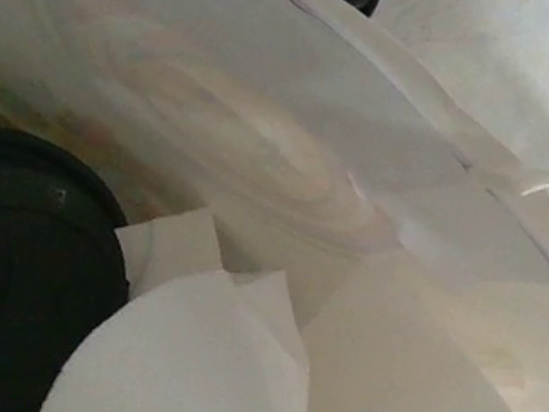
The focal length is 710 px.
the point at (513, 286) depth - 154 millimeters
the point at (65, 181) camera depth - 212 millimeters
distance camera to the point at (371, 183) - 160 millimeters
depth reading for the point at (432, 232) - 158 millimeters
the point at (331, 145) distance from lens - 156 millimeters
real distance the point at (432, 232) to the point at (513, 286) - 22 millimeters
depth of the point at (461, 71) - 447 millimeters
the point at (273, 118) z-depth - 161 millimeters
